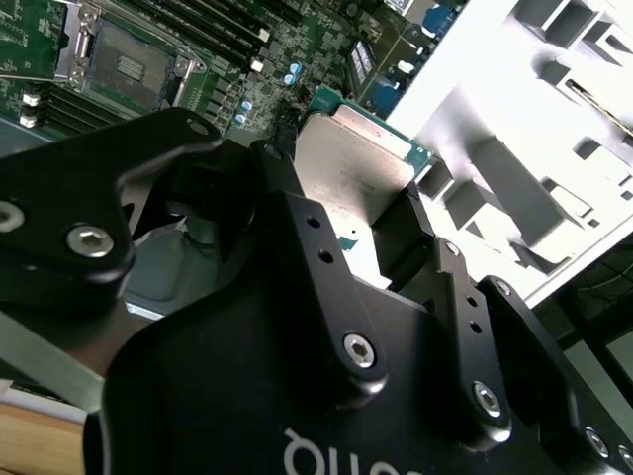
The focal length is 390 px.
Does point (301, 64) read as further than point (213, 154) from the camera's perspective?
Yes

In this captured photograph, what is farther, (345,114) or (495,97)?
(495,97)

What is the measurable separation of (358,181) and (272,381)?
0.310 feet

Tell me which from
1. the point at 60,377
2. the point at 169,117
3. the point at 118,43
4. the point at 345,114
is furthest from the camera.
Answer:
the point at 118,43

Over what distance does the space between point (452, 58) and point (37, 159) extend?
155 millimetres

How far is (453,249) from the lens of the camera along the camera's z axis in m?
0.13

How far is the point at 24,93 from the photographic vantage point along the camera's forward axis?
305mm

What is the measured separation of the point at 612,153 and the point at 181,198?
0.40 meters

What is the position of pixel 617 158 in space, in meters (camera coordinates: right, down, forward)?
(0.277, -0.071, 0.354)

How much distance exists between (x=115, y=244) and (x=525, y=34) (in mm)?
351

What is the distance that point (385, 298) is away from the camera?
9.5cm

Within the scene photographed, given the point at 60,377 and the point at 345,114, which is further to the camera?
the point at 345,114

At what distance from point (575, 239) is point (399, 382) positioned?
23.3cm

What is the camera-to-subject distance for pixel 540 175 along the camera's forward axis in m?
0.38

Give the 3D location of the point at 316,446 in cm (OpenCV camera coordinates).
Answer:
(0.0, 3.2, 5.9)

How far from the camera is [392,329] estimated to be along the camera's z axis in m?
0.09

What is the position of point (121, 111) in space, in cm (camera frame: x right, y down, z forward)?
(-16.2, -10.5, 32.7)

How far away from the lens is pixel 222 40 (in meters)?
0.29

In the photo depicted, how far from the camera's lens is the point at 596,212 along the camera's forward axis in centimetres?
41.1

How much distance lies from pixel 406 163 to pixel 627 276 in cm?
187.5

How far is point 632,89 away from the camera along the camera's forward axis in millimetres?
329

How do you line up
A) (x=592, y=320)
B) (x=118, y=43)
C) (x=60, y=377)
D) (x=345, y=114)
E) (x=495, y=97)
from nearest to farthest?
(x=60, y=377) → (x=345, y=114) → (x=118, y=43) → (x=495, y=97) → (x=592, y=320)

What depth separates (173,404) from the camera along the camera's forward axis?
0.05 m
